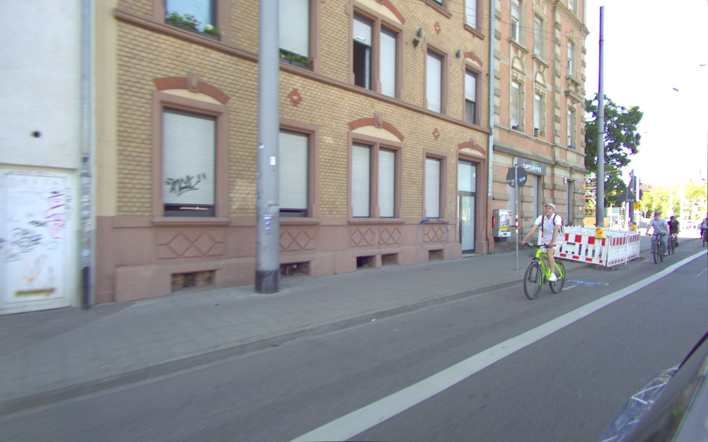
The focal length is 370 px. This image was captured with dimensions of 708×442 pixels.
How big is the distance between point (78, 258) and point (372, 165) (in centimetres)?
677

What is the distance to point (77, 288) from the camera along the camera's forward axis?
568cm

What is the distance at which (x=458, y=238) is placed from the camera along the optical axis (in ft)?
41.0

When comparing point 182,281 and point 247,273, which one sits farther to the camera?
point 247,273

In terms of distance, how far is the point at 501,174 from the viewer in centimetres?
1435

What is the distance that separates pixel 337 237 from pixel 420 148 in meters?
4.06

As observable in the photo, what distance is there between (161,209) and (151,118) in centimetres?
154

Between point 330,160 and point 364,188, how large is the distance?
1.44 metres

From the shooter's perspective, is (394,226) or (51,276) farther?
(394,226)

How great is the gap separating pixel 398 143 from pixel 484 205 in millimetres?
5184

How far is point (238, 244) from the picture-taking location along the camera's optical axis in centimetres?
738

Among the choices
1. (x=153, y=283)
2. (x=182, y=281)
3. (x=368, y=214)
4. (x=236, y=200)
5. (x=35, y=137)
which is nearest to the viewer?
(x=35, y=137)

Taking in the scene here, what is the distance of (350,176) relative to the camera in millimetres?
9266

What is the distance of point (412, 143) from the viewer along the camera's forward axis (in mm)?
10874

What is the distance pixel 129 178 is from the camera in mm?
6156

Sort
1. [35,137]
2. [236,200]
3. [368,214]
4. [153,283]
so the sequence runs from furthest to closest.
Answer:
[368,214], [236,200], [153,283], [35,137]

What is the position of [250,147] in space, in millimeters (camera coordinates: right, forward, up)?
(-2033, 7528, 1380)

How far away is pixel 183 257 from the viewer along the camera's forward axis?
6.70m

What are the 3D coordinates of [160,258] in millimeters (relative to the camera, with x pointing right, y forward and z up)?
(-3331, 6453, -706)

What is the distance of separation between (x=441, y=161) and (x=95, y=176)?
31.3 feet

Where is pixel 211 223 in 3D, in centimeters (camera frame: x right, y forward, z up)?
(-261, 695, -12)

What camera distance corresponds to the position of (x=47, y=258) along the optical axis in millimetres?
5555
